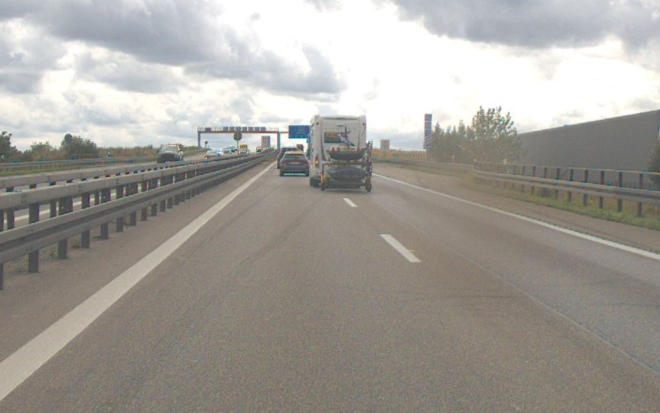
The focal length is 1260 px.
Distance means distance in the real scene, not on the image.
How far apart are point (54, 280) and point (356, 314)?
14.9 ft

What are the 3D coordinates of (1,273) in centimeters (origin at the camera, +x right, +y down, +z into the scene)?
(-361, 71, 1391)

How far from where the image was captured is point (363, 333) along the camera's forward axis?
10.8 meters

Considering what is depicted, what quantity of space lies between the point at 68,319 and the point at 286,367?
3208 mm

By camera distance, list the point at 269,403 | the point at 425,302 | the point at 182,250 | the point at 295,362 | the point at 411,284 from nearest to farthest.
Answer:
the point at 269,403 < the point at 295,362 < the point at 425,302 < the point at 411,284 < the point at 182,250

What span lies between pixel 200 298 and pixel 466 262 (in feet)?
18.3

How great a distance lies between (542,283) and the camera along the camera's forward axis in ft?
49.8

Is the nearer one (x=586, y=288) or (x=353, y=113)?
(x=586, y=288)

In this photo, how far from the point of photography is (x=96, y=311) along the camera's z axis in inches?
479

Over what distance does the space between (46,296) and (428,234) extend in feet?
37.2

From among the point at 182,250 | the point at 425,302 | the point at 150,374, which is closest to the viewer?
the point at 150,374

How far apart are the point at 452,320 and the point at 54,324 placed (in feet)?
11.6

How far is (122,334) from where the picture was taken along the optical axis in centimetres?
1074

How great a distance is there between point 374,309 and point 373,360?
2977 millimetres

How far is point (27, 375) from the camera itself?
28.5 ft

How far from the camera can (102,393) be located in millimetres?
8021

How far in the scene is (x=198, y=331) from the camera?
1084 centimetres

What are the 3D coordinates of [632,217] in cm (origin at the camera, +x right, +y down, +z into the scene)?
(730, 26, 3062)

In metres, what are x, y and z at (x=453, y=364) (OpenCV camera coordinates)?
(0.90, 1.10, 9.26)

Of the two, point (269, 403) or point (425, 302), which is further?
point (425, 302)

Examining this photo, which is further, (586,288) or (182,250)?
(182,250)

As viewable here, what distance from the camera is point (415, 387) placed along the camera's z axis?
8.27 metres

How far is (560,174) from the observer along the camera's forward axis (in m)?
44.2
